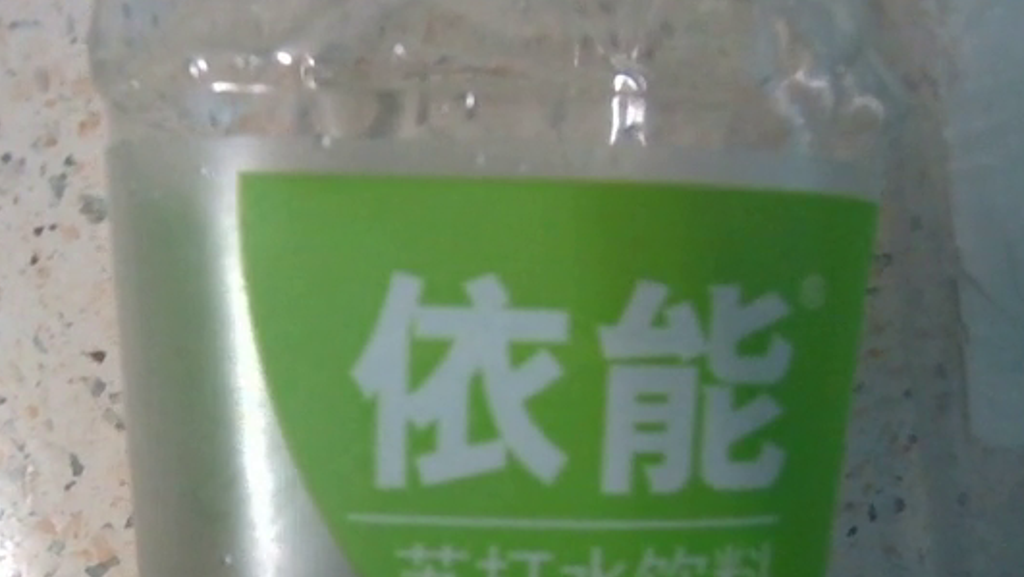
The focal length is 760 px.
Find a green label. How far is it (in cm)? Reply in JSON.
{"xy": [560, 396], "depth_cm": 4.8}
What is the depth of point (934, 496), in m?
0.11
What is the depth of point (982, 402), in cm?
11.1
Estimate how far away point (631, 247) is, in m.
0.05
